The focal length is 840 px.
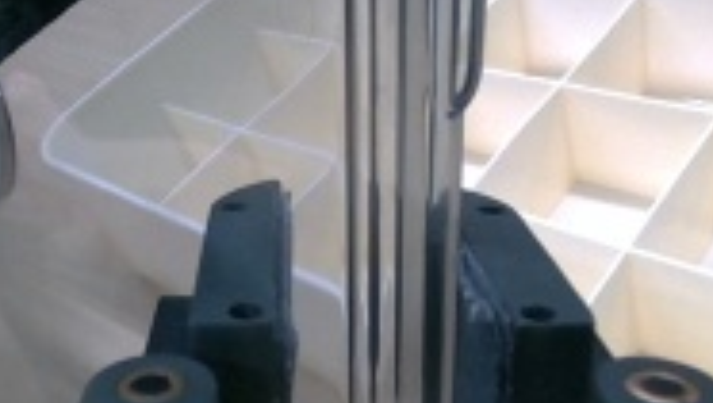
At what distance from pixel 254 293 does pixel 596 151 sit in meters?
0.260

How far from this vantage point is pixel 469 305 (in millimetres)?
84

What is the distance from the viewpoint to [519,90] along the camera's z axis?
0.324m

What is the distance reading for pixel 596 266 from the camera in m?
0.258

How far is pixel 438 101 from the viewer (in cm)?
7.5

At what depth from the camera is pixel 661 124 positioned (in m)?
0.294

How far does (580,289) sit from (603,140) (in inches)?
2.85

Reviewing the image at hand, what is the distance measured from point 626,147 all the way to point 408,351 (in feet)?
0.822

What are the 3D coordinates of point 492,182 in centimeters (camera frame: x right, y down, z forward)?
(4.8, -0.7, 30.3)

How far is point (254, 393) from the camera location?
78 millimetres

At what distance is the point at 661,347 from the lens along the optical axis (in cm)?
26.5

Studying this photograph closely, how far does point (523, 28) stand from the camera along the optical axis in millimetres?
383

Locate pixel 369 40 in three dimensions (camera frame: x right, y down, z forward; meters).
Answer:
(0.001, -0.014, 0.073)

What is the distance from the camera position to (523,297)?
3.22 inches

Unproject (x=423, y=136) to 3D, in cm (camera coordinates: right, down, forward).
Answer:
(0.6, -0.6, 7.5)
